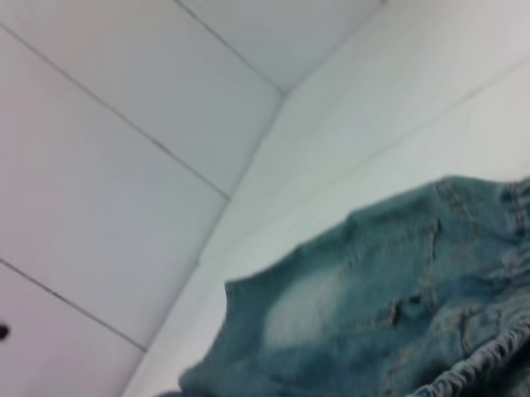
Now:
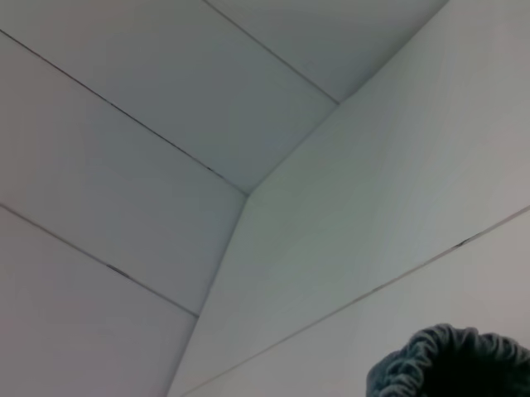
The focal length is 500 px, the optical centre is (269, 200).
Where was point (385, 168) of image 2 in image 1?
[416, 52]
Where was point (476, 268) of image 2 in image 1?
[474, 111]
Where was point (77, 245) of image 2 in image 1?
[129, 117]
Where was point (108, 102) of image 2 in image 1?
out of view
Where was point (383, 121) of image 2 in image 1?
[422, 13]
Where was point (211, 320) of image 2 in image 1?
[243, 197]
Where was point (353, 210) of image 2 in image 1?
[381, 90]
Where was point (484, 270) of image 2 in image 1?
[480, 112]
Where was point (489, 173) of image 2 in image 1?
[502, 40]
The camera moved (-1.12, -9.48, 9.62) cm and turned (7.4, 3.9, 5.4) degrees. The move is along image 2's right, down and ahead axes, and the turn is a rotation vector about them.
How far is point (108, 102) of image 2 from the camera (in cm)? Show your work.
Match in image 1: out of view, so can't triangulate
Depth ≈ 119.4 cm
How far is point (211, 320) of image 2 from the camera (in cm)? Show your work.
Match in image 1: (243, 197)
Lens distortion: small
With the camera's turn undone = (243, 197) rotated by (-7.4, -3.9, -5.4) degrees = (211, 266)
Disparity in y = 266 − 320 = -54 px
Pixels from centre = 266 − 200 = 66 px
Depth = (focal length × move down − pixels from centre × move ahead) ÷ disparity = (500 × (-9.48) − 66 × 9.62) ÷ (-54) = (-4740 − 634.92) ÷ (-54) = -5374.92 ÷ (-54) = 99.5 cm
